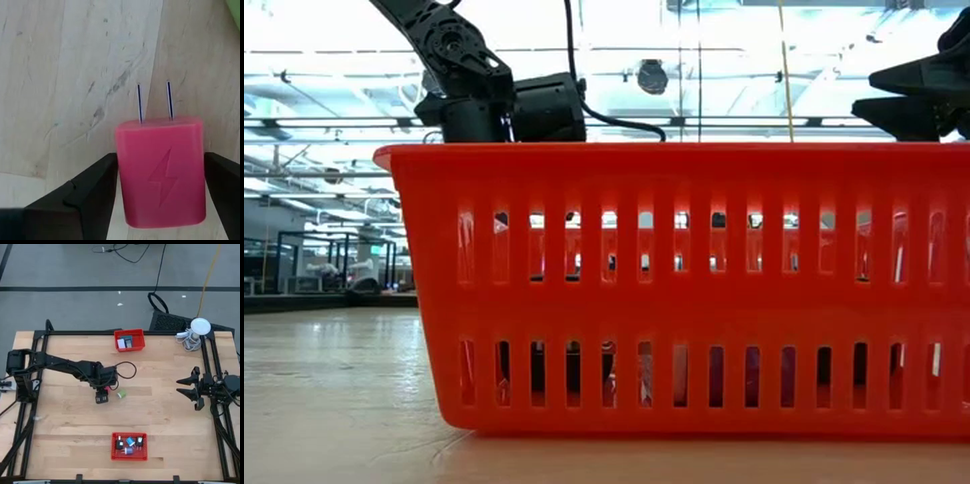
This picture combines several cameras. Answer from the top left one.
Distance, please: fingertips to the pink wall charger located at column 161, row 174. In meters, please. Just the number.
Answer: 0.023
